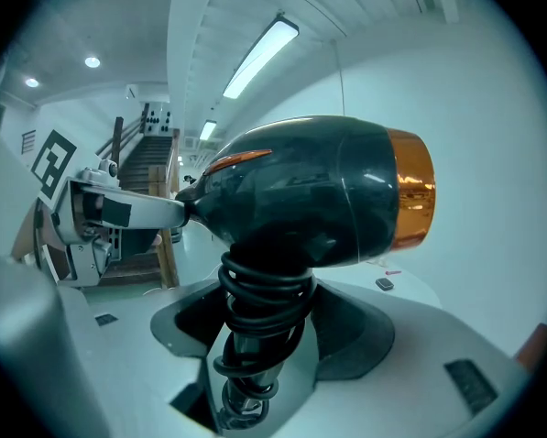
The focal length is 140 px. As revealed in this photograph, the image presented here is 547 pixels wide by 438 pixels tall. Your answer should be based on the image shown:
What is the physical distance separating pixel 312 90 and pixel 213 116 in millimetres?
2414

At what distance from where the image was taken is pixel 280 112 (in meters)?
1.464

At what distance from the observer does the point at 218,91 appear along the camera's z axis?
1572mm

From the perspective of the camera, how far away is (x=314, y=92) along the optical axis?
1017mm

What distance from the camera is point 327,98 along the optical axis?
0.932 meters

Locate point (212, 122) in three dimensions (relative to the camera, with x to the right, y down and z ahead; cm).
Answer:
(-115.2, -181.6, 214.3)

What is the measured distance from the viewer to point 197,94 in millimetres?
1572

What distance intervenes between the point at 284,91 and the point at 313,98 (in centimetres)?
59.2

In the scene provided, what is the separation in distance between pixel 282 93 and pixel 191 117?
2.251 metres

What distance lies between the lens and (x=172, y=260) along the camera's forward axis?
1.259 m

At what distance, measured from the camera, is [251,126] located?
2.135 metres

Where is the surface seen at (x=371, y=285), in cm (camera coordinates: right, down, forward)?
(44.2, 30.3, 52.4)

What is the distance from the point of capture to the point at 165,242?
1.181 meters

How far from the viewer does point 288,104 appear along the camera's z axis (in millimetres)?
1341

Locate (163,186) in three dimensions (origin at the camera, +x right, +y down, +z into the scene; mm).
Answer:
(-1033, -298, 1075)

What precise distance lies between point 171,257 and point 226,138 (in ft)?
11.115
